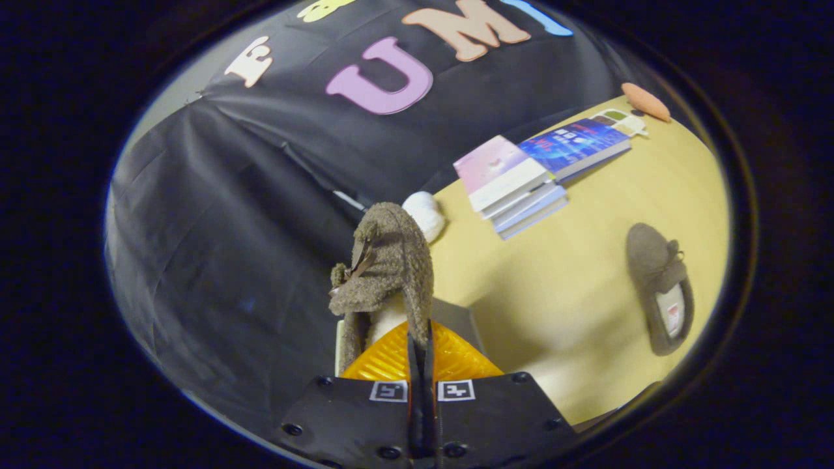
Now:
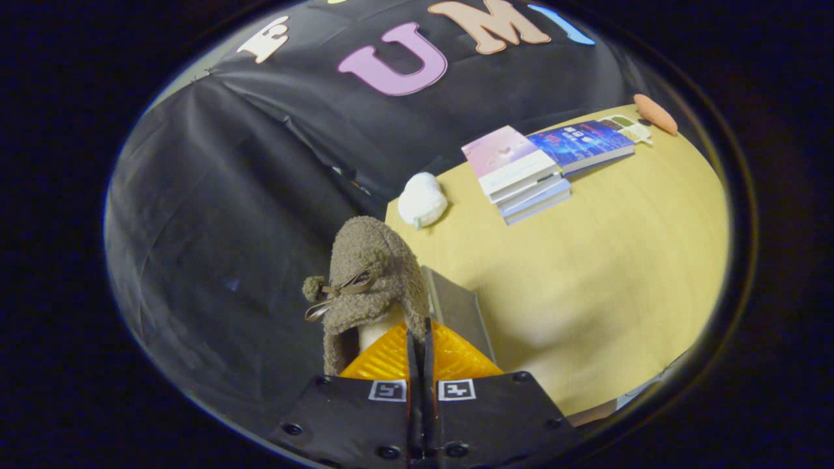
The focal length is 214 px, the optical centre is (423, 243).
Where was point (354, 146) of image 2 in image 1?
[352, 169]
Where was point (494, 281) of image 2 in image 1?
[491, 293]
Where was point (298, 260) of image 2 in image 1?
[303, 284]
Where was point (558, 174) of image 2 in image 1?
[550, 182]
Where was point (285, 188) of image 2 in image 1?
[288, 214]
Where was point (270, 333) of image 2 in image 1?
[279, 353]
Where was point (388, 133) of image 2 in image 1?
[383, 154]
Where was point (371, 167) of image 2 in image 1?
[371, 189]
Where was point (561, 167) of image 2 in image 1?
[554, 174]
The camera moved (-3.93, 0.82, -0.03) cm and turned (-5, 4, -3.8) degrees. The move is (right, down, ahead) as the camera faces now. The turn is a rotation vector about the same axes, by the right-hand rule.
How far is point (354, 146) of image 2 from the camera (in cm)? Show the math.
In image 1: (352, 169)
Lens distortion: too large to triangulate
Estimated depth ≈ 71.1 cm
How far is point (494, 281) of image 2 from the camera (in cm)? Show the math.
In image 1: (491, 293)
Lens distortion: too large to triangulate
Estimated depth ≈ 36.4 cm
